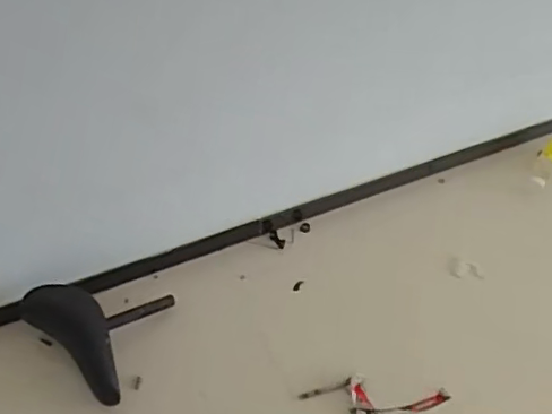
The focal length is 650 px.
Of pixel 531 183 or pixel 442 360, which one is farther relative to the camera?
pixel 531 183

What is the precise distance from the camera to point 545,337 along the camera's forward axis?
1.203 m

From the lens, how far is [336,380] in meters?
1.088

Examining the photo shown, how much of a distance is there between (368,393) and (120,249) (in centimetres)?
49.2

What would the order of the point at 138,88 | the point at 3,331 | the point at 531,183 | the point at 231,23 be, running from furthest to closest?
the point at 531,183, the point at 3,331, the point at 138,88, the point at 231,23

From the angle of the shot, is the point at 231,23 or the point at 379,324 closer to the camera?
the point at 231,23

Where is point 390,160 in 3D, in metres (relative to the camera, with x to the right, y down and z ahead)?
(0.226, -0.093, 1.271)

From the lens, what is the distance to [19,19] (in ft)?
3.291

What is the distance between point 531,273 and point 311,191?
1.470 ft

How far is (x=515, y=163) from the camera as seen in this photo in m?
1.411

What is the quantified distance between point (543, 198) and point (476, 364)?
400mm

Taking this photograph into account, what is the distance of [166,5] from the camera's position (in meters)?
0.910

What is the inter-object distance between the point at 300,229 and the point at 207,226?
213mm

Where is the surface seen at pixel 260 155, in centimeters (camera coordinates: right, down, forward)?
(-2.6, -8.8, 110.1)

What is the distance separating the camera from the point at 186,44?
943 mm

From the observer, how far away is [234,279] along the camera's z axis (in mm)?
1205

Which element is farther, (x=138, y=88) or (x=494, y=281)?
(x=494, y=281)

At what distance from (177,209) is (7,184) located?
293 millimetres

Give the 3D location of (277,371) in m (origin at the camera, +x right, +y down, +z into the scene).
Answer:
(0.002, 0.275, 1.097)

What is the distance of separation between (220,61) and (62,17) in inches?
10.42

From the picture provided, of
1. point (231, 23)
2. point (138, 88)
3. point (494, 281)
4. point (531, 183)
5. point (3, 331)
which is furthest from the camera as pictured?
point (531, 183)

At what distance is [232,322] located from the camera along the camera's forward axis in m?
1.144

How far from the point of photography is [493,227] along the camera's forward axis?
129.1 centimetres
